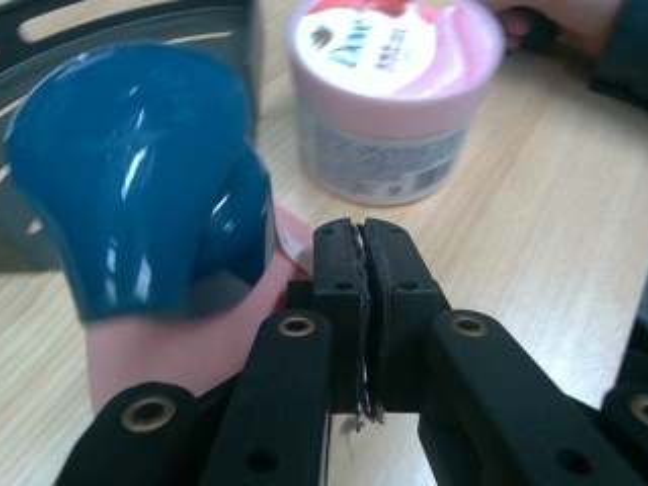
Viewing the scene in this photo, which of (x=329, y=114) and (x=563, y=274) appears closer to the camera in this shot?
(x=329, y=114)

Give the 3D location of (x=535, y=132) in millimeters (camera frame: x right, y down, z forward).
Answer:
(128, -67, 267)

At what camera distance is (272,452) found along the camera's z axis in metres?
0.050

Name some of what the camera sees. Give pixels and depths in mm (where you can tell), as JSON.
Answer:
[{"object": "blue cap", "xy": [138, 183]}, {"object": "pink jar", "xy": [387, 96], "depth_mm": 178}]

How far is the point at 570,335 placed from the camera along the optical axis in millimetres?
198

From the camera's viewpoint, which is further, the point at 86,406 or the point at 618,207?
the point at 618,207

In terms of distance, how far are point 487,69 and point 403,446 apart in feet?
0.519

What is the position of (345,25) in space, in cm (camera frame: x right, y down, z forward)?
(1.0, -10.0, 20.2)

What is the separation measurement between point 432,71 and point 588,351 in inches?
5.48

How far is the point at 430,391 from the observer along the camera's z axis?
0.257ft

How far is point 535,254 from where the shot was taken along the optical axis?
221 mm

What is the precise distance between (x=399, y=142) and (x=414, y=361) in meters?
0.130

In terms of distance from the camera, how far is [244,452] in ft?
0.162

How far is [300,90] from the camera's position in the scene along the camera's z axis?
0.200 meters

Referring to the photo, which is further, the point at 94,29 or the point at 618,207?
the point at 94,29

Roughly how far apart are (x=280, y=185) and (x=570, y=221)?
15.4 centimetres

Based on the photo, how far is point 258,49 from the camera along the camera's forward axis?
0.882 feet

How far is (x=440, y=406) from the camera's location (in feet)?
0.244
